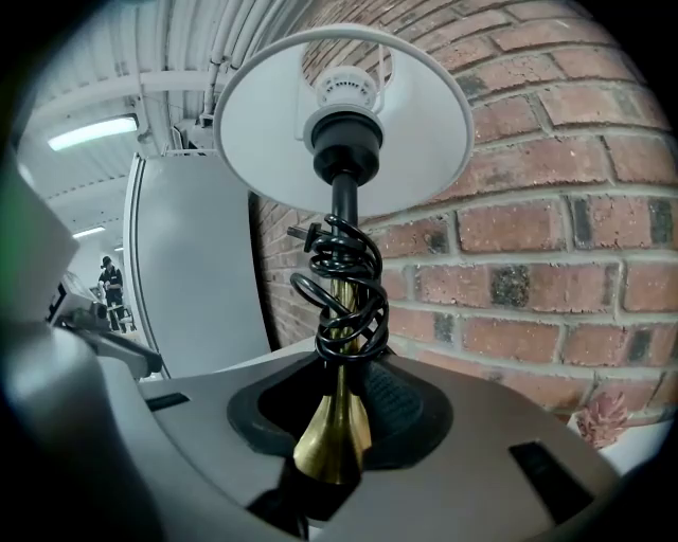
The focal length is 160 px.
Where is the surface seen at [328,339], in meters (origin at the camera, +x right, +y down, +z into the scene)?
(-0.008, 0.041, 0.092)

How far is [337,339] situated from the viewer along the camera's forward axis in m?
0.091

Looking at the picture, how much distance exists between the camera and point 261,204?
712 millimetres

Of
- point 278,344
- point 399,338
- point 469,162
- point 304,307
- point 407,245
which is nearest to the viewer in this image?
point 469,162

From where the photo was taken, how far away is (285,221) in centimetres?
49.5

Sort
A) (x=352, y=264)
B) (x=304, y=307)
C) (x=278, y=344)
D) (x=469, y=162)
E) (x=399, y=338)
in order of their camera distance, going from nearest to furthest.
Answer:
(x=352, y=264)
(x=469, y=162)
(x=399, y=338)
(x=304, y=307)
(x=278, y=344)

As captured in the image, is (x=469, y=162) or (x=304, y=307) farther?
(x=304, y=307)

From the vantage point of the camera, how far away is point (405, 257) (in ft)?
0.669

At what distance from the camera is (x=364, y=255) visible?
0.096 m

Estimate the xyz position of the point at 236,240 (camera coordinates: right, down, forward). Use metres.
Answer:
(-0.461, -0.136, 0.625)

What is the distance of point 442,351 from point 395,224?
0.594 ft

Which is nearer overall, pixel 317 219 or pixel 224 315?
pixel 317 219

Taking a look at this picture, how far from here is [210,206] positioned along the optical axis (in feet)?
1.777

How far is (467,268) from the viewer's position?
0.146 m

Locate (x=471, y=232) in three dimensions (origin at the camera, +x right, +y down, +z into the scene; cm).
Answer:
(13.6, -4.1, 13.7)

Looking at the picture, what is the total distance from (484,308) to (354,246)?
0.160 meters

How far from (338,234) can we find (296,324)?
531mm

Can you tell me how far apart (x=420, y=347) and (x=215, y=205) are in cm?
83.9

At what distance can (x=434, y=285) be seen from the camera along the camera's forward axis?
17.8 cm

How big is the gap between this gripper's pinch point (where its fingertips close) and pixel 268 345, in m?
0.769

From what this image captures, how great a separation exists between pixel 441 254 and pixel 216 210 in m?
0.800

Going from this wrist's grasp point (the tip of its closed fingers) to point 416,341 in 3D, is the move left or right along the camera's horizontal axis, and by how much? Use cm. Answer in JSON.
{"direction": "right", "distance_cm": 11.3}

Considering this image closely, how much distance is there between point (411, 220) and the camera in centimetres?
18.9

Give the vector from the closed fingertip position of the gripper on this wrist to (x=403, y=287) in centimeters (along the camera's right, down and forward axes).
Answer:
(9.2, -3.1, 10.6)

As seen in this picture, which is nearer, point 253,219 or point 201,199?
point 201,199

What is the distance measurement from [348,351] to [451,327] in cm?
15.0

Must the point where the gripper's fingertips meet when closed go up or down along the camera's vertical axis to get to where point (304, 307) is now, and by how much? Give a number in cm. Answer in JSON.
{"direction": "down", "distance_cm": 5.5}
